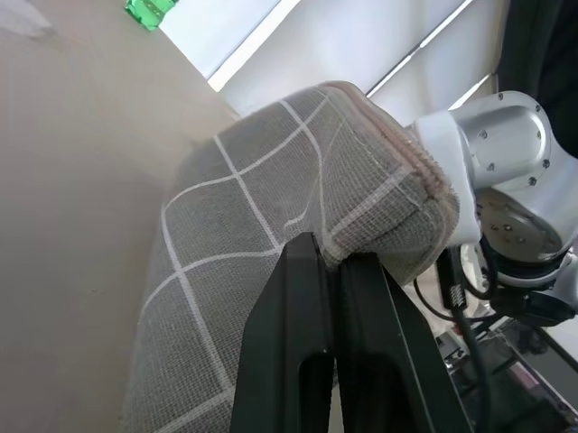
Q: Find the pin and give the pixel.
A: I can't find the pin in this picture.
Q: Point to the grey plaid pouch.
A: (237, 281)
